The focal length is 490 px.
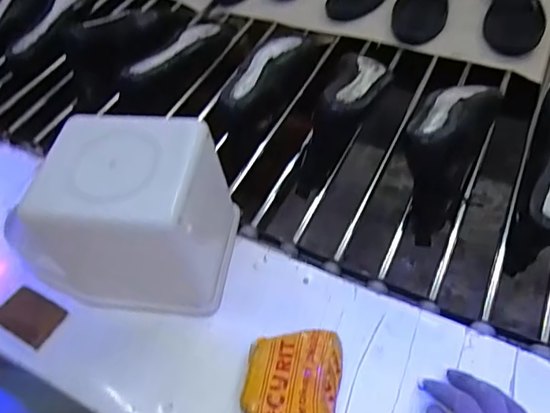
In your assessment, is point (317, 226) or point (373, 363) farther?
point (317, 226)

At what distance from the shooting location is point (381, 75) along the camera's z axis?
2.246 ft

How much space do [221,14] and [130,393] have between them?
0.726m

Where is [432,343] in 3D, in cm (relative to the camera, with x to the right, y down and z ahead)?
(15.3, 13.3, 47.1)

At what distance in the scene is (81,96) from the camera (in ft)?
2.664

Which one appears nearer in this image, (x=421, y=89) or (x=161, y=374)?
(x=161, y=374)

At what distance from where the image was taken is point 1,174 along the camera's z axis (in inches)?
26.45

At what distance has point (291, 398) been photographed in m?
0.434

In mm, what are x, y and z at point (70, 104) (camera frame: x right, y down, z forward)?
(-345, -172, 818)

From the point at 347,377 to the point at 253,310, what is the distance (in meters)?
0.115

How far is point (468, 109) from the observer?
59.9cm

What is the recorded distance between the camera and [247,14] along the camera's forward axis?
3.029ft

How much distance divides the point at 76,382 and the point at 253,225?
26.7 centimetres

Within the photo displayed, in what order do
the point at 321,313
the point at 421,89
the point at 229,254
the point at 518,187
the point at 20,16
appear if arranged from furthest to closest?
the point at 20,16, the point at 421,89, the point at 518,187, the point at 229,254, the point at 321,313

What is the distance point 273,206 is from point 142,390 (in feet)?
0.904

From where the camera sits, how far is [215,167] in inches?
19.34

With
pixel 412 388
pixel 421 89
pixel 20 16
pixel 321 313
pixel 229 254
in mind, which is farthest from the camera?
pixel 20 16

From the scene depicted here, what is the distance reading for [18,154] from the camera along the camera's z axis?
2.289 feet

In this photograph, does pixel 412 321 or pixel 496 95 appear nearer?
pixel 412 321

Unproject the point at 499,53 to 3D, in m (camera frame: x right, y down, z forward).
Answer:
(0.361, -0.245, 0.781)

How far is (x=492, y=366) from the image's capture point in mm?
454

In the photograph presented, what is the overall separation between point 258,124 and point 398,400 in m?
0.433

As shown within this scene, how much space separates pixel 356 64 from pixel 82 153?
1.377 feet
